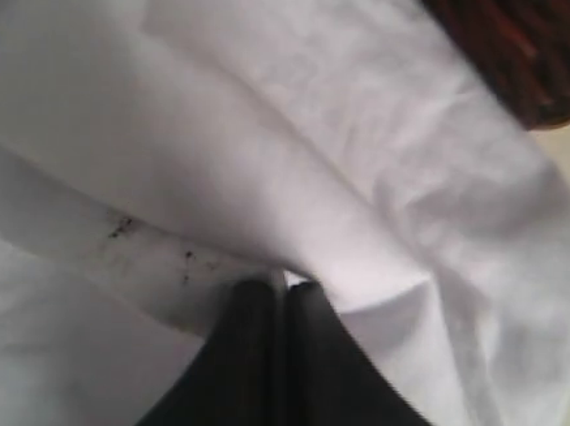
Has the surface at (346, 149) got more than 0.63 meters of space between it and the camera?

no

